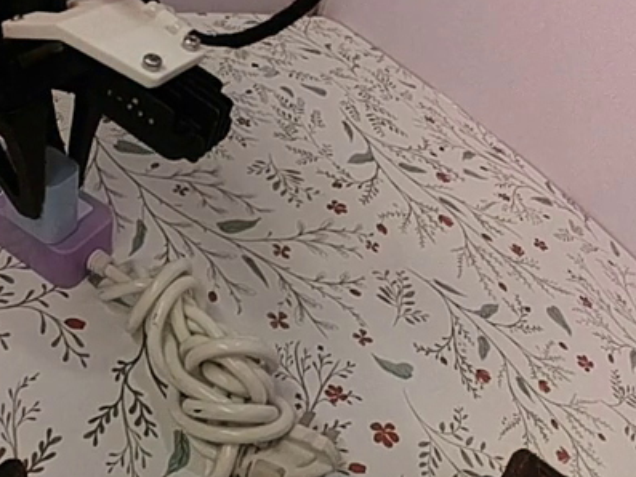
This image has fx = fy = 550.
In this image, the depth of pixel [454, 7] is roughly 66.4 cm.
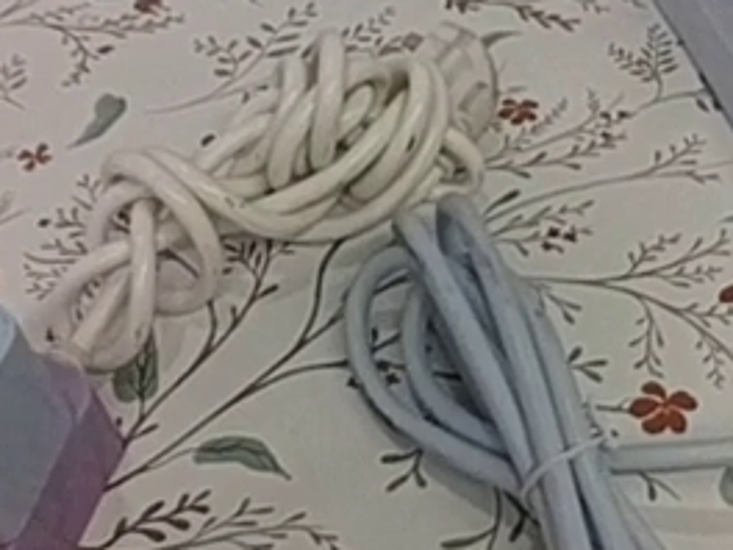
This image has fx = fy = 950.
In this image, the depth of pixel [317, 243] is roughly 29.6 cm.
